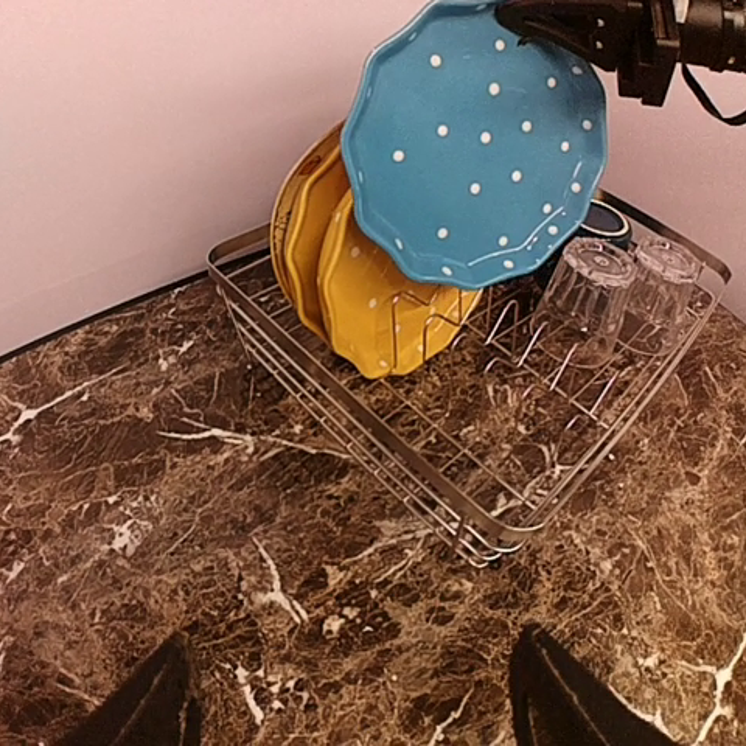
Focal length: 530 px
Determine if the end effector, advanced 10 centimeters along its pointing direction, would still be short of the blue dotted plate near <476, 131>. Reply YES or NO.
YES
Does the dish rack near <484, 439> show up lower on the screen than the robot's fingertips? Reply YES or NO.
NO
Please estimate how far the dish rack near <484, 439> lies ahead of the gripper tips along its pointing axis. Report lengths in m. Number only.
0.303
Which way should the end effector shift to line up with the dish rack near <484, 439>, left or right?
right
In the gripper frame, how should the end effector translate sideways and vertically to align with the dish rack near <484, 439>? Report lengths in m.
0.109 right, 0.132 down
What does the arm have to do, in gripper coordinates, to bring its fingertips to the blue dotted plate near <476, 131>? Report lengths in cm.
7.9 right, 10.3 up, 28.1 forward
